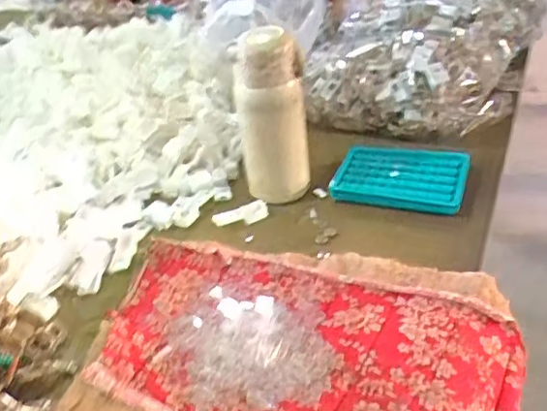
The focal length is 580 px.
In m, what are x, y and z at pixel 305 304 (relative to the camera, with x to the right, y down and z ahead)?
(0.027, 0.083, 0.483)

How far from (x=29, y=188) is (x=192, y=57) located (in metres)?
0.285

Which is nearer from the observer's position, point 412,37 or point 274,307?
point 274,307

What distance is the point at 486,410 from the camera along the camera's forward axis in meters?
0.402

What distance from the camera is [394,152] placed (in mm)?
648

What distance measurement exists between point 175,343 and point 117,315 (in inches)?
2.41

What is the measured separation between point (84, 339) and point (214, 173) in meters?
0.243

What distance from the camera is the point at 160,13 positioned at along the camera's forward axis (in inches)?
41.24

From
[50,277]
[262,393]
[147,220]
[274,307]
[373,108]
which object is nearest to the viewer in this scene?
[262,393]

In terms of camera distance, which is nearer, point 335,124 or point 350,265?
point 350,265

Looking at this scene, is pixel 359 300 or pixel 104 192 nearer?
pixel 359 300

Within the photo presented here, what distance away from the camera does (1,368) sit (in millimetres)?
453

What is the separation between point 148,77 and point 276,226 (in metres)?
0.302

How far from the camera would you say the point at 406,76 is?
67.2 centimetres

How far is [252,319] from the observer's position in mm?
467

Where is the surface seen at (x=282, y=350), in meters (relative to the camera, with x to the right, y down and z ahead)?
(0.007, 0.110, 0.440)

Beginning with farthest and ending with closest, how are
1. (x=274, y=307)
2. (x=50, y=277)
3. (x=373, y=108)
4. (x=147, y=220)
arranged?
(x=373, y=108) → (x=147, y=220) → (x=50, y=277) → (x=274, y=307)

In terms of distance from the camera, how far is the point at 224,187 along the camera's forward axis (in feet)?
2.111

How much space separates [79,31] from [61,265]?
1.176 feet

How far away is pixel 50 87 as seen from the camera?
719 millimetres

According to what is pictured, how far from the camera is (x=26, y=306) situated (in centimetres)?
51.0

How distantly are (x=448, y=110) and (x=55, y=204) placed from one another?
0.438 m

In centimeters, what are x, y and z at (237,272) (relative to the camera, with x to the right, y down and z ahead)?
(-3.2, 6.0, 51.9)
